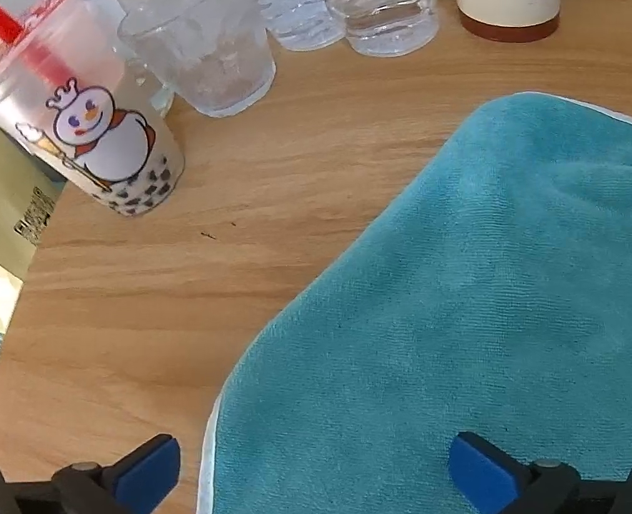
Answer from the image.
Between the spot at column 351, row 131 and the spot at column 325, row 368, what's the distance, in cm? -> 14.0 cm or so.
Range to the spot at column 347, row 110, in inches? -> I'd say 10.9 in.
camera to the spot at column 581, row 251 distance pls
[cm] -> I'd say 18.2 cm.
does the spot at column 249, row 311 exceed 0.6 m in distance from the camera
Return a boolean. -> false
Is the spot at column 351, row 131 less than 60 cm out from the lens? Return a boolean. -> true
